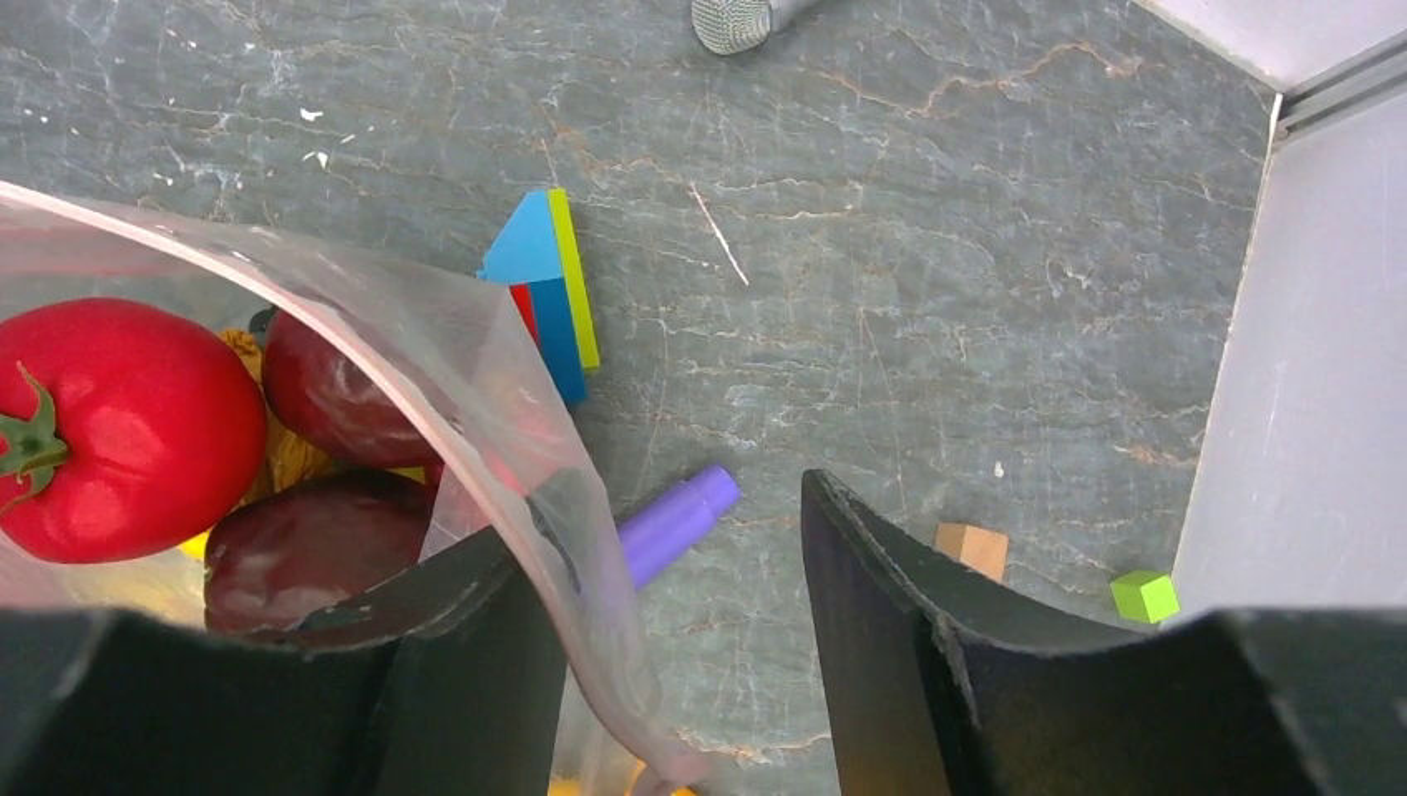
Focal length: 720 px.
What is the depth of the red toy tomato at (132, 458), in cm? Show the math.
Actual span ≈ 7.6 cm
Edges: (132, 302), (132, 556)
Span in the image = 556 - 302 = 254 px
Depth = focal length * actual span / span in the image = 720 * 7.6 / 254 = 21.5 cm
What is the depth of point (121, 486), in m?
0.199
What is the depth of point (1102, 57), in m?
0.514
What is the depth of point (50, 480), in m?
0.194
